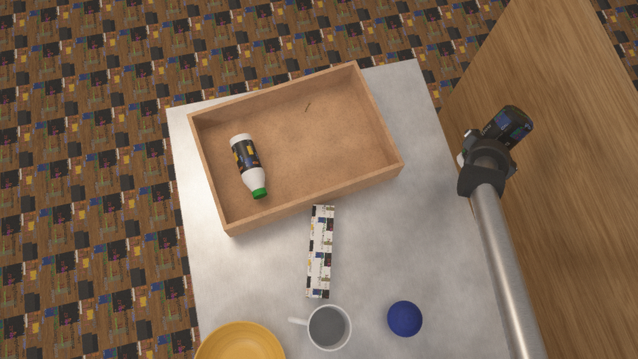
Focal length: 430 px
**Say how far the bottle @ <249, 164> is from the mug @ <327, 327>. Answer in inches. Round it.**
About 14 in.

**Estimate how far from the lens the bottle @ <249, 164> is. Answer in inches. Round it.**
About 35 in.

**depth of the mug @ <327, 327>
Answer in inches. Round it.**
About 33 in.

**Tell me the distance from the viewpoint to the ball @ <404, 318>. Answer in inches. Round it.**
About 31 in.

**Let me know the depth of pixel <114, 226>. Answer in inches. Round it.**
About 71 in.

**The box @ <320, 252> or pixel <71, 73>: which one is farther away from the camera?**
Pixel <71, 73>.

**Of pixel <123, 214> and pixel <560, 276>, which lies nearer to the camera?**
Pixel <560, 276>.

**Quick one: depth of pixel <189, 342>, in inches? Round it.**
About 66 in.

